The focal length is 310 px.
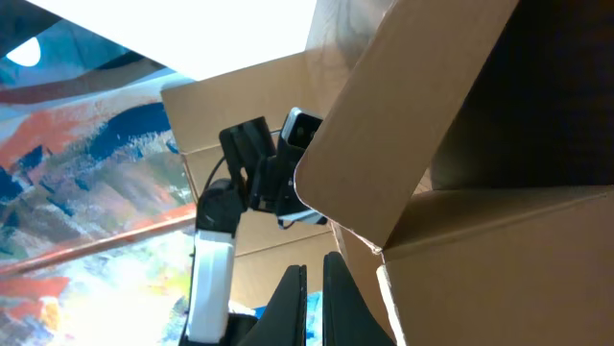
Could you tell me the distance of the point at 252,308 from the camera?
114.4 centimetres

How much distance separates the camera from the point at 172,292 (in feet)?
3.703

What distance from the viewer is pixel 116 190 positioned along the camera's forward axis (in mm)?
1056

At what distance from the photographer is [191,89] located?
100.2cm

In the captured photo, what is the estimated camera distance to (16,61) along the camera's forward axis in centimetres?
95.6

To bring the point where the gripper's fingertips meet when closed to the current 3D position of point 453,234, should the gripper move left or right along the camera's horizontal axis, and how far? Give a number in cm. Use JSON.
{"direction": "right", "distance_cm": 4.7}

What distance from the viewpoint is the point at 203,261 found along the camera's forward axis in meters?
0.440

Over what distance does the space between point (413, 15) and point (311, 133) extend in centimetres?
28.0

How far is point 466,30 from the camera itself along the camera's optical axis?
9.5 centimetres

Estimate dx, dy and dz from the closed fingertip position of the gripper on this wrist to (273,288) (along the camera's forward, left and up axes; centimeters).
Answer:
(104.2, 11.0, -39.3)

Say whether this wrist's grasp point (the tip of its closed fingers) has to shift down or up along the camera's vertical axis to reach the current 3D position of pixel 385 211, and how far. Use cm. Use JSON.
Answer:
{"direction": "up", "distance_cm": 2.3}

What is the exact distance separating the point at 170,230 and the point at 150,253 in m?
0.114

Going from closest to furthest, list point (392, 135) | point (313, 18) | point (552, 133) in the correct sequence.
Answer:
point (392, 135), point (552, 133), point (313, 18)

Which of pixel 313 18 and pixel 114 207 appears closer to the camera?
pixel 313 18

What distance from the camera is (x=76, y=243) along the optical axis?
1.077 meters

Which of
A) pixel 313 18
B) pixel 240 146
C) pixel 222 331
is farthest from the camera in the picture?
pixel 313 18

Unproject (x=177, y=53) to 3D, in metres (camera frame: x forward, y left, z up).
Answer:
(0.663, 0.272, 0.253)

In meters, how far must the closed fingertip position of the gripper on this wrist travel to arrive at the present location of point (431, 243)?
0.041

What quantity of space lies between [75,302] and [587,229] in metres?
1.436

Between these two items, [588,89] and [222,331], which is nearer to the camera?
[588,89]

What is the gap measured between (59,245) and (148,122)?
0.539m

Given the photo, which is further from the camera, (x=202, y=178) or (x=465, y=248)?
(x=202, y=178)

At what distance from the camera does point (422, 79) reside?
94 mm

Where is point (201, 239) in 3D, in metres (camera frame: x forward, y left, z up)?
(0.435, 0.143, -0.095)

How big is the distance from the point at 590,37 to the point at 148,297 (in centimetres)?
131.7

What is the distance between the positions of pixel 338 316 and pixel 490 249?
0.063 meters

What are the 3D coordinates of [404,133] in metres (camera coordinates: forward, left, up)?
(0.095, -0.030, 0.012)
